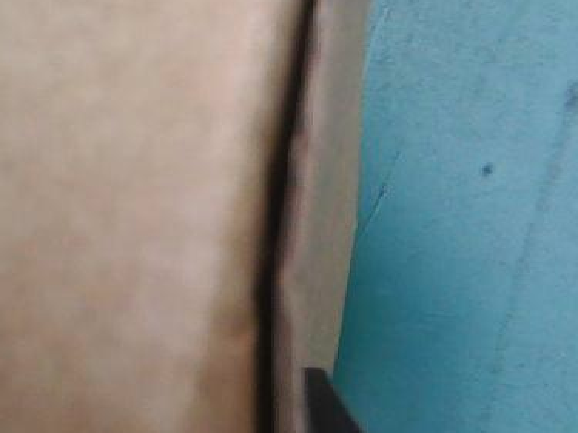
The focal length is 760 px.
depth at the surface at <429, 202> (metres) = 0.273
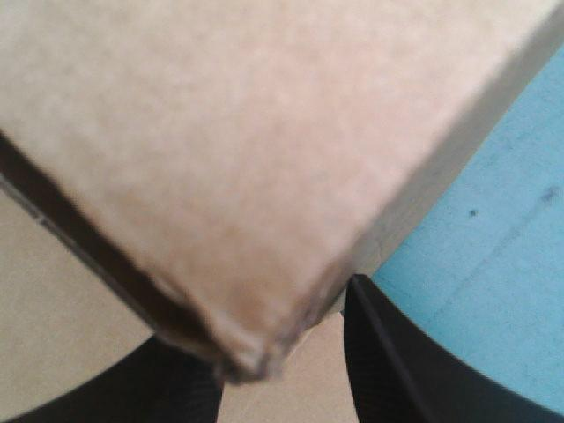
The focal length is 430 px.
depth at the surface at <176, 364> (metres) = 0.076
